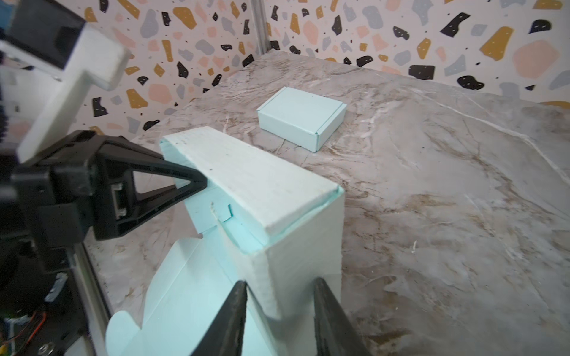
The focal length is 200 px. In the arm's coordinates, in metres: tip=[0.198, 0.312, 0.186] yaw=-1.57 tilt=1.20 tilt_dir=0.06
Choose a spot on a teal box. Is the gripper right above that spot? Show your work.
Teal box: at (303, 116)
Where the gripper would land: (278, 290)
Offset right in the picture ≈ 0.031 m
Offset up in the picture ≈ 0.314 m
Picture right, in the arm's axes = (cos(yaw), sin(yaw)) = (cos(-1.57), sin(-1.57)) = (0.001, -1.000)
Picture up, in the arm's axes = (-sin(yaw), cos(yaw)) = (1.000, 0.001)
Move = offset right * picture right + offset up * picture up = 0.031 * (0.001, -1.000) + 0.314 * (1.000, 0.001) = (0.314, -0.031) m
Goal = tip + move = (0.198, 0.312) + (0.314, -0.031) = (0.512, 0.281) m
Distance to move = sqrt(0.314^2 + (-0.031)^2) = 0.316 m
Lined up (within 0.02 m)? 0.316 >= 0.02, so no
